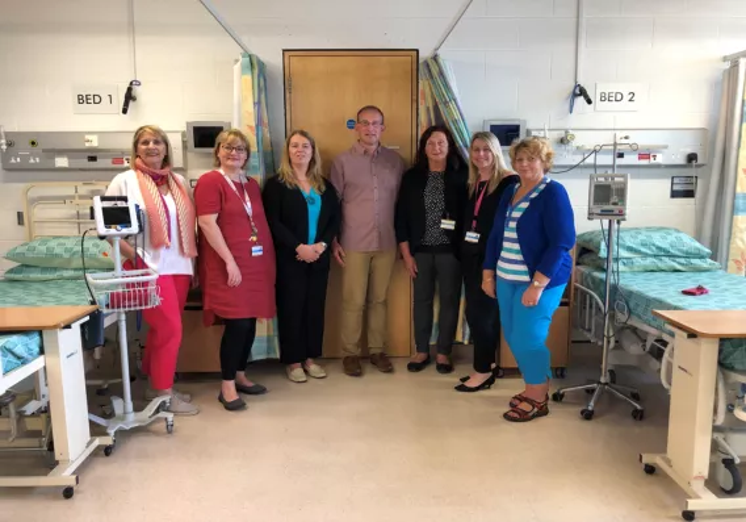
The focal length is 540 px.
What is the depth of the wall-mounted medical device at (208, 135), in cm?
362.3
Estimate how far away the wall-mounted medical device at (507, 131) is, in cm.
368.9
